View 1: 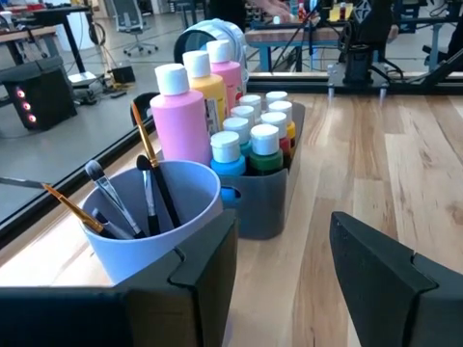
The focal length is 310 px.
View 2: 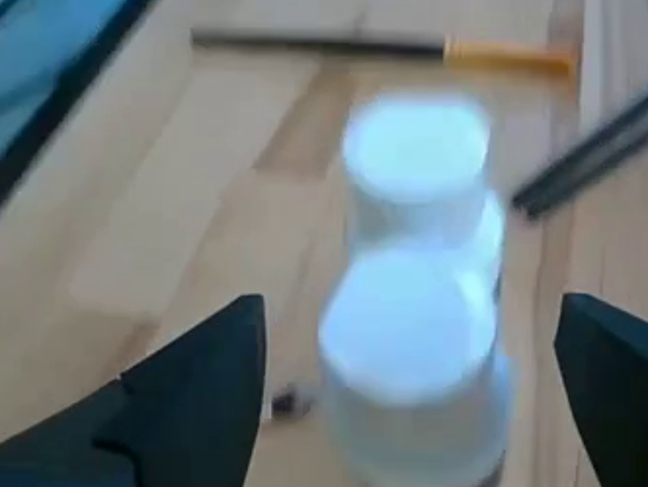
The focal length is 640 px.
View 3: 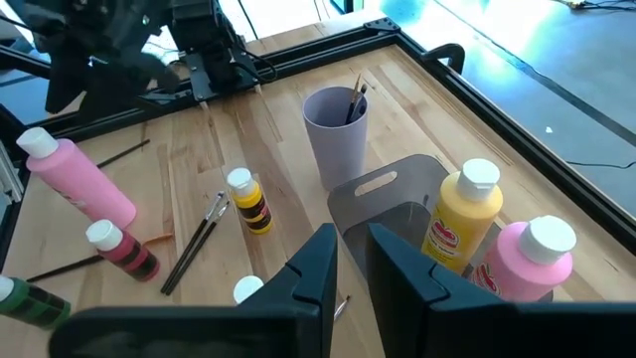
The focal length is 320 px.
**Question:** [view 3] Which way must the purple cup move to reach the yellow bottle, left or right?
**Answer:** Right

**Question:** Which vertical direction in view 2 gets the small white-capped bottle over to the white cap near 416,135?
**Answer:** Up

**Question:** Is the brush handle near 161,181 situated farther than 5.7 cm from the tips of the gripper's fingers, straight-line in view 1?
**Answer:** Yes

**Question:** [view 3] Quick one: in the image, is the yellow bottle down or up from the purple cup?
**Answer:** Down

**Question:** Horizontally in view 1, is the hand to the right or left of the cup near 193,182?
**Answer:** Right

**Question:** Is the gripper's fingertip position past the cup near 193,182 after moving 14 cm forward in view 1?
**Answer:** Yes

